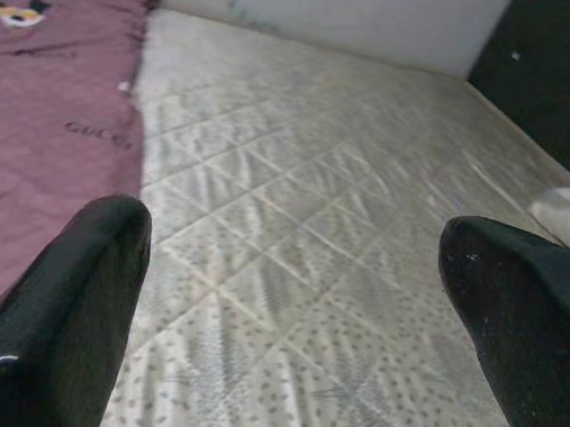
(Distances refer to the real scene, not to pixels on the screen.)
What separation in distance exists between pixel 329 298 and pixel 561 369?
532 mm

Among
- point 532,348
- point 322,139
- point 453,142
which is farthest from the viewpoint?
point 453,142

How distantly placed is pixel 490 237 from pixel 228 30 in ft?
4.23

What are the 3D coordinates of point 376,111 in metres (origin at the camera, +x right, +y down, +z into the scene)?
(0.225, -0.251, 1.128)

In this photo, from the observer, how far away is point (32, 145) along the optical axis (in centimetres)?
60.0

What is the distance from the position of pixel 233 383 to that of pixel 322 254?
0.25 m

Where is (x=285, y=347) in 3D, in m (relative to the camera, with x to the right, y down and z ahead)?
(0.000, 0.149, 0.511)

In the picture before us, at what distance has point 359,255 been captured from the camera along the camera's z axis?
0.68 m

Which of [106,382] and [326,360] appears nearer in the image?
[106,382]

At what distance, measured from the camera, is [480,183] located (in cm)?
100.5

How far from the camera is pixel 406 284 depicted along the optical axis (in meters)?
0.66

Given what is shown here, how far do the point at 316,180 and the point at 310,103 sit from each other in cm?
30.8

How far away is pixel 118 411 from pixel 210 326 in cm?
12.9

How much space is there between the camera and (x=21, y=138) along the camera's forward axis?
60.4 cm

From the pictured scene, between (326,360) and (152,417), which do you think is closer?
(152,417)

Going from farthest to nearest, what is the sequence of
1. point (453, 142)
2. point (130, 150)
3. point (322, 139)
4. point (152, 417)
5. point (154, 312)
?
point (453, 142)
point (322, 139)
point (130, 150)
point (154, 312)
point (152, 417)

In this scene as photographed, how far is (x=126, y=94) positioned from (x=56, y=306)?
770mm

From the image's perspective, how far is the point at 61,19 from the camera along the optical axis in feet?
2.90

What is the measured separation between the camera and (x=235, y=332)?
19.92 inches

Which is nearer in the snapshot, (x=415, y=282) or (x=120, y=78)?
(x=415, y=282)

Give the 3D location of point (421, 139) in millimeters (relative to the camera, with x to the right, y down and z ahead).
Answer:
(321, -174, 1085)

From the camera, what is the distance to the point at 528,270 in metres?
0.07

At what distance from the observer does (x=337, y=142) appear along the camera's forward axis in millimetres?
936
